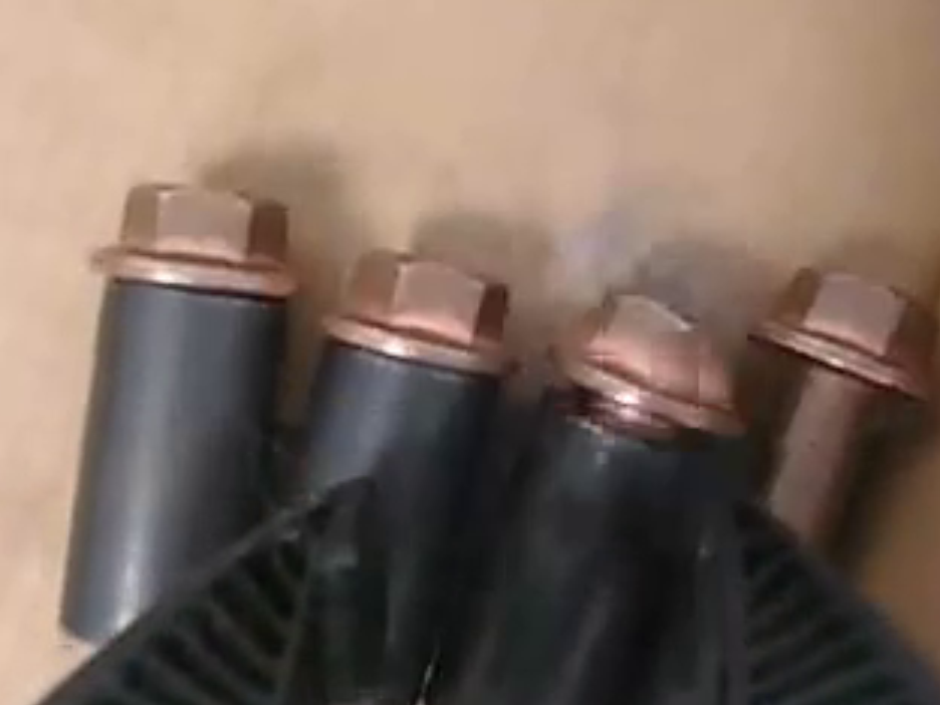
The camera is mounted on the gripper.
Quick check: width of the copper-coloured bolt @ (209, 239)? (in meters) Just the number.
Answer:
0.011
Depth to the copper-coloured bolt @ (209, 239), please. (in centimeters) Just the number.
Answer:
13.7
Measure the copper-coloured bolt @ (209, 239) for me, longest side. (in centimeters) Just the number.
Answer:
1.7
